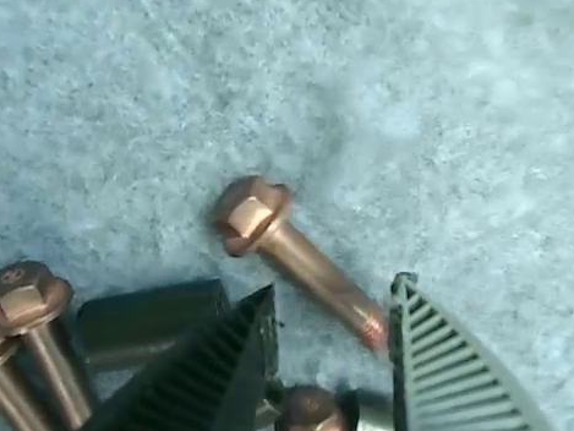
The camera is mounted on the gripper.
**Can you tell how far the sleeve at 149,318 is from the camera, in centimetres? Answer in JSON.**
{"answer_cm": 12.9}

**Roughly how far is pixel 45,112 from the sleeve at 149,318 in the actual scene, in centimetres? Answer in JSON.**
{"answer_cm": 5.2}

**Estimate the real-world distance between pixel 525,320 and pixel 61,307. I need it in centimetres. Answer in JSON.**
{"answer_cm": 12.1}

